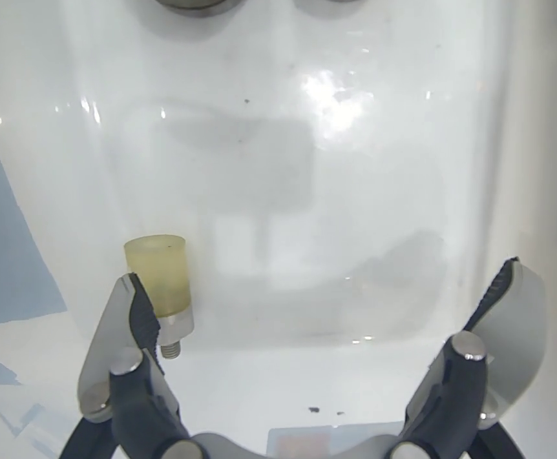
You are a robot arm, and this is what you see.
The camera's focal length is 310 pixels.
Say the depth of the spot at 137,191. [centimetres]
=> 14.7 centimetres
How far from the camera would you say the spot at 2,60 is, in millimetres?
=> 133 millimetres
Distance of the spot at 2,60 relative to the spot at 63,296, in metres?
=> 0.110 metres
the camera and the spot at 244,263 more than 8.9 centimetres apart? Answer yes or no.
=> yes
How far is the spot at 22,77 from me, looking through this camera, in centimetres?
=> 13.5 centimetres
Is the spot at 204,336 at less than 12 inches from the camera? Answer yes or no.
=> yes
